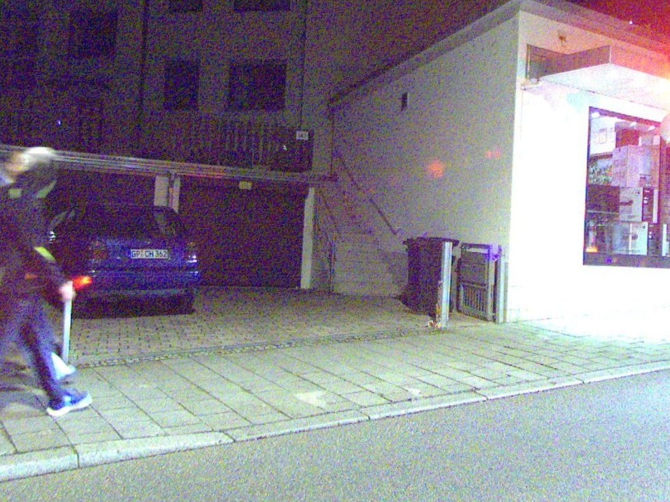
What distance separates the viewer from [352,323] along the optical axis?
27.0 feet

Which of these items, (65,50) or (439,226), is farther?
(65,50)

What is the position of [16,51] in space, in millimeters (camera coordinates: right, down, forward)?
(-10254, -6187, 20640)

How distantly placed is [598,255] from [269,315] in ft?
16.7

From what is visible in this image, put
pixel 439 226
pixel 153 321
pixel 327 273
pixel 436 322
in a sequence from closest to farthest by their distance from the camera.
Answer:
pixel 153 321
pixel 436 322
pixel 439 226
pixel 327 273

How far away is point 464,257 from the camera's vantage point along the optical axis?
9703mm

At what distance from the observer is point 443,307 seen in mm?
8583

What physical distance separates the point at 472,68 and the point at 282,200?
5.01m

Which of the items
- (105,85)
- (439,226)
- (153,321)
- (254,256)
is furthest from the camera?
(105,85)

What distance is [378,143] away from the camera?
531 inches

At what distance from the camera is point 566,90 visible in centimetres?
968

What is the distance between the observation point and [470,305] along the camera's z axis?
374 inches

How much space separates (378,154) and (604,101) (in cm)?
457

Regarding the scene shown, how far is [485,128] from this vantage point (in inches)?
380

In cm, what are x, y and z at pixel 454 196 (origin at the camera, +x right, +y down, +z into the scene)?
(183, -82, 1044)

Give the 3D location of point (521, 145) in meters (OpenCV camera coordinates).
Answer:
(2.50, -1.38, 9.18)

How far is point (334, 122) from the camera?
644 inches

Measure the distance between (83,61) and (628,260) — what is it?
15.2 m

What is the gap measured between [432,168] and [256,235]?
402 cm

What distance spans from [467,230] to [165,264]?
4.45m

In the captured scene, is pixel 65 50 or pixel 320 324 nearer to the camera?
pixel 320 324

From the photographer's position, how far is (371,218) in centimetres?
1376

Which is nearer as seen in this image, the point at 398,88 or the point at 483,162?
the point at 483,162
